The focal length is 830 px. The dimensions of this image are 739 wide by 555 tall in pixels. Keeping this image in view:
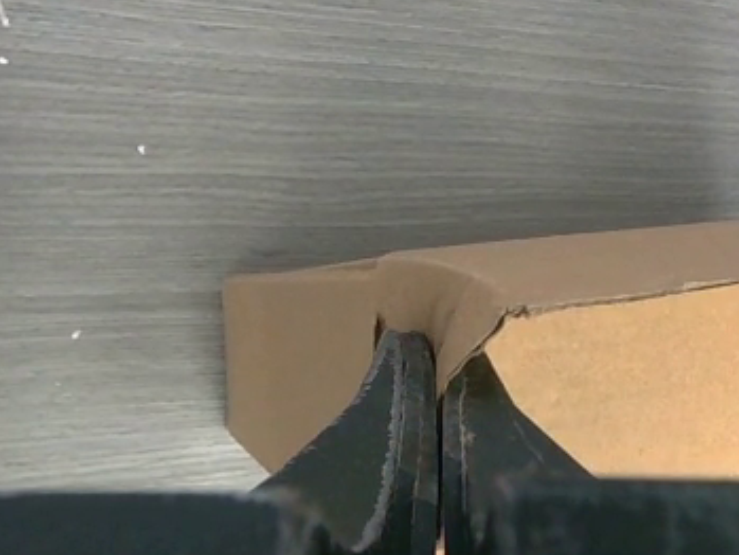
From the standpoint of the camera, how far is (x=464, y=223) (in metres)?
0.364

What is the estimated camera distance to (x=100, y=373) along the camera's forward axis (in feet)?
1.048

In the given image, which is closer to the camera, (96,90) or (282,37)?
(96,90)

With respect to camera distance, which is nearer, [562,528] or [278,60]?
[562,528]

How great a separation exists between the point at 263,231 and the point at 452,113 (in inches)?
3.86

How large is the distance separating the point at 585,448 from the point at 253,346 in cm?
14.0

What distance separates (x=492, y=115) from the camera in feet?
1.209

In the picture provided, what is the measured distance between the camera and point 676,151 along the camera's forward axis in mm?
400

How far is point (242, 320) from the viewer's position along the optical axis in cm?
30.2

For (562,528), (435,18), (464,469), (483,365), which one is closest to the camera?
(562,528)

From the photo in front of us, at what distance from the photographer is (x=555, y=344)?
17.3cm

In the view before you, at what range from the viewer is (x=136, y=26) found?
0.322 m

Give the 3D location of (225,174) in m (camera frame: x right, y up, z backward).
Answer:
(-0.056, 0.041, -0.333)

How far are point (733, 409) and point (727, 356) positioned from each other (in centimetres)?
1.4

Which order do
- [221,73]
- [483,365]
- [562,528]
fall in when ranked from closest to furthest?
[562,528] → [483,365] → [221,73]

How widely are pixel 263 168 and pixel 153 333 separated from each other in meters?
0.077

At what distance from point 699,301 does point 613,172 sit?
21.6 centimetres

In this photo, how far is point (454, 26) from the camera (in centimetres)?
36.2

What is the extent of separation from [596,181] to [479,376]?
0.949 feet

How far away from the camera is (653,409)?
185 millimetres

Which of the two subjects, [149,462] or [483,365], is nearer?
[483,365]

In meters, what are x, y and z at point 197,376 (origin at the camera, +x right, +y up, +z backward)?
(-0.065, -0.038, -0.330)

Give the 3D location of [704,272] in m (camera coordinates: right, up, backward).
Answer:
(0.078, 0.001, -0.188)
